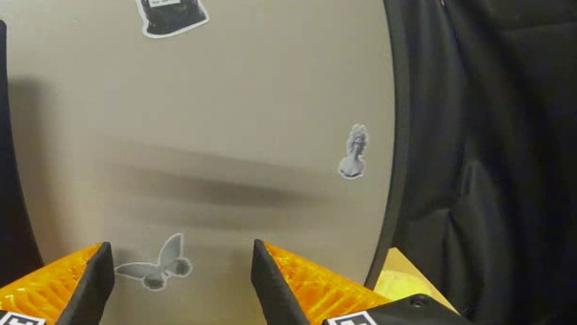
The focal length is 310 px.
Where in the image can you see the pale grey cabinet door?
(180, 83)

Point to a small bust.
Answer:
(354, 152)

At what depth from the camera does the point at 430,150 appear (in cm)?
92.9

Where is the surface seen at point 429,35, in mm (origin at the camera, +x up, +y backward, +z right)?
(407, -823, 485)

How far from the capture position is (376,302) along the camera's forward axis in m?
0.11

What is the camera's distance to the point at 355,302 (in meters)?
0.11

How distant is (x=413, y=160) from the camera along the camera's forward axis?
93.5 cm

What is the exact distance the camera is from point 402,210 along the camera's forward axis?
3.158 feet

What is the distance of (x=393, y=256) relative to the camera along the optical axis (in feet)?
2.50

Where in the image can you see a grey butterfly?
[154,267]

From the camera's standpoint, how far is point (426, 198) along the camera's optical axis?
950 mm

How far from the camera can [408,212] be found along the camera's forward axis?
3.156 feet
